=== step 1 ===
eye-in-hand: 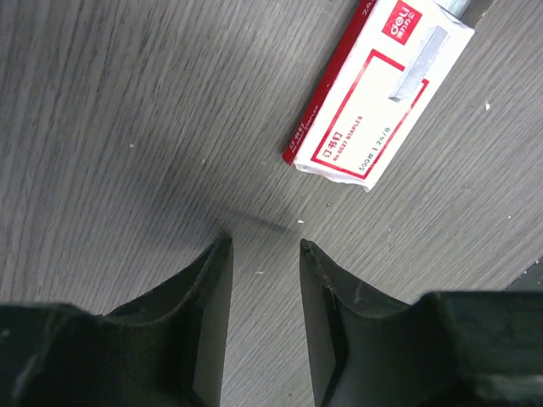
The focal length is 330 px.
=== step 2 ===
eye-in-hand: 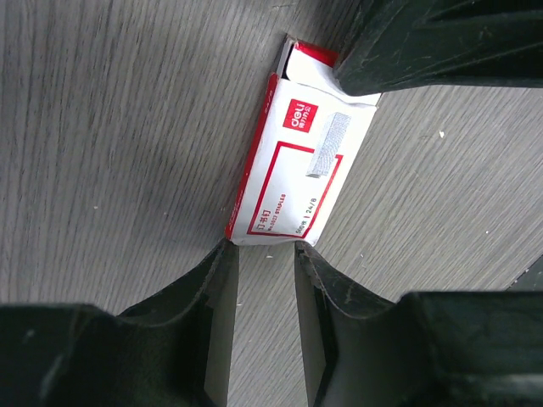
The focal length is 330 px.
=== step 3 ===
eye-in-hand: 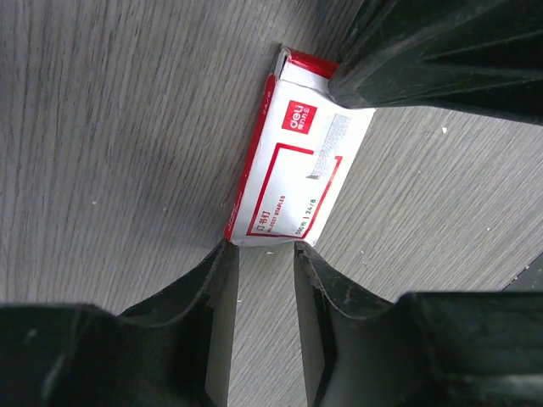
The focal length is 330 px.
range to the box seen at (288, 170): 5 in
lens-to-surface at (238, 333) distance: 7 in
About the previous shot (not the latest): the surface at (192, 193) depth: 5 in
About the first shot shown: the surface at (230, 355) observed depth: 8 in
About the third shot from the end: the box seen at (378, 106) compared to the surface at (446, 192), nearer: the box seen at (378, 106)
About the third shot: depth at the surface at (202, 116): 5 in
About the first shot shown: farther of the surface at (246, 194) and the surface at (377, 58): the surface at (246, 194)
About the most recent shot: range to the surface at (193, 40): 4 in
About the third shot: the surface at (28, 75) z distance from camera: 4 in
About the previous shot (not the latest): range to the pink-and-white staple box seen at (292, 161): 5 in
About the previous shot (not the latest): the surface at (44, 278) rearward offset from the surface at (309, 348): 2 in
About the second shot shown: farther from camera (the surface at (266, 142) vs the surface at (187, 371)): the surface at (266, 142)
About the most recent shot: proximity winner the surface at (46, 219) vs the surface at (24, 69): the surface at (24, 69)
